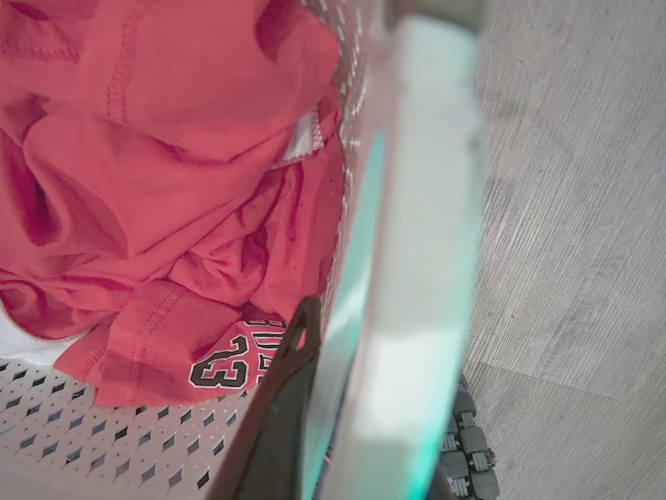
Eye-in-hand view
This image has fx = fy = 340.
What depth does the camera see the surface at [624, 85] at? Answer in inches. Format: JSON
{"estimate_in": 13.8}
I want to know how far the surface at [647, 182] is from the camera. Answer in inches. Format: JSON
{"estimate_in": 14.6}
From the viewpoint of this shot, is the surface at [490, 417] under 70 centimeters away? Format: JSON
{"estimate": true}
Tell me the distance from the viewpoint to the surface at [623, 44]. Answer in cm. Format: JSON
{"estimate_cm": 34.0}
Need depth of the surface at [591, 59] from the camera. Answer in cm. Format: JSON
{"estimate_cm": 34.7}
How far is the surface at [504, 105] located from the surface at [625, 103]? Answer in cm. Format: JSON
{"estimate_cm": 12.7}
